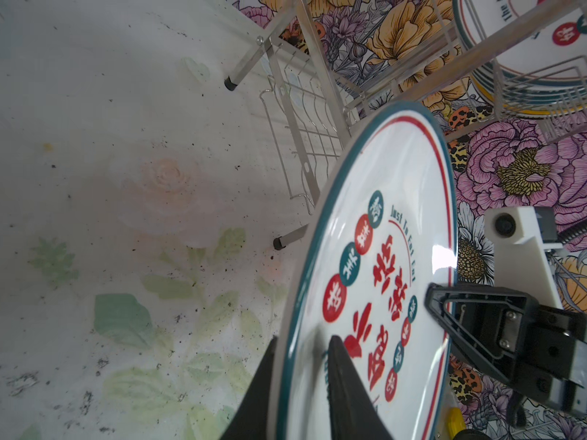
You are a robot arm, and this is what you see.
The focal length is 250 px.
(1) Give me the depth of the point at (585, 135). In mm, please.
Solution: 465 mm
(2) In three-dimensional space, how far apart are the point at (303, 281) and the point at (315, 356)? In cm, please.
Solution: 3.3 cm
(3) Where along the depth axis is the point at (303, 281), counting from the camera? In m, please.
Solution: 0.066 m
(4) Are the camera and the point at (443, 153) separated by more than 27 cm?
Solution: no
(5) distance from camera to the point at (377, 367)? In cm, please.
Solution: 13.8 cm
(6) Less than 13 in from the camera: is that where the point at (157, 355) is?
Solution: yes
